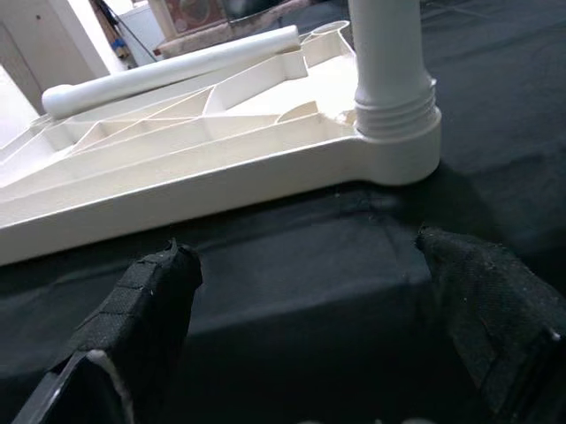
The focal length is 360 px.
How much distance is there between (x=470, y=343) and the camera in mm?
79

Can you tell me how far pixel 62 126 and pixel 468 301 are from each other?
484 mm

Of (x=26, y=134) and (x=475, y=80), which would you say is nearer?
(x=475, y=80)

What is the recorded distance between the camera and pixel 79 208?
0.710 ft

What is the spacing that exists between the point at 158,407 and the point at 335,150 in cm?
16.3

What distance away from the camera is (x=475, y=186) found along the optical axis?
177mm

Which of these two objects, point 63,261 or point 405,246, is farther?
point 63,261

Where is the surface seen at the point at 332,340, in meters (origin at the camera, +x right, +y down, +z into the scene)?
(0.018, 0.051, 0.143)

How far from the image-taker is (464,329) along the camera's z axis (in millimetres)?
80

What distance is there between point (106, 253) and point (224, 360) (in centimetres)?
12.2

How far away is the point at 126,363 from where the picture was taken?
6.3 centimetres

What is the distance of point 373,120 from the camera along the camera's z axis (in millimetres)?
195

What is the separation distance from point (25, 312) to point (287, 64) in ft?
1.115

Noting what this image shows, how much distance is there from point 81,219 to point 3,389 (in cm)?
9.5

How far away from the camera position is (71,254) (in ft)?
0.776

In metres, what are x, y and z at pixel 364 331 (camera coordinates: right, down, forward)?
(0.030, 0.047, 0.141)

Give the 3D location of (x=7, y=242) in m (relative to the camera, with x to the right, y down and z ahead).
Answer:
(-0.181, 0.019, 0.230)

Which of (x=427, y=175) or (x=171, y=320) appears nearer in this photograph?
(x=171, y=320)

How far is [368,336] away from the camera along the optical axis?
141 mm

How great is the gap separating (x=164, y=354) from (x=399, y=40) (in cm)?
16.7

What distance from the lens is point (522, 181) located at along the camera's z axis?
0.558 feet

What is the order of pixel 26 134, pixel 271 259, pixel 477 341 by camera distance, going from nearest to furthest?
1. pixel 477 341
2. pixel 271 259
3. pixel 26 134

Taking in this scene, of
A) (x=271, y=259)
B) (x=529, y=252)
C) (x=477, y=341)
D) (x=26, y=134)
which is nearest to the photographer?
(x=477, y=341)
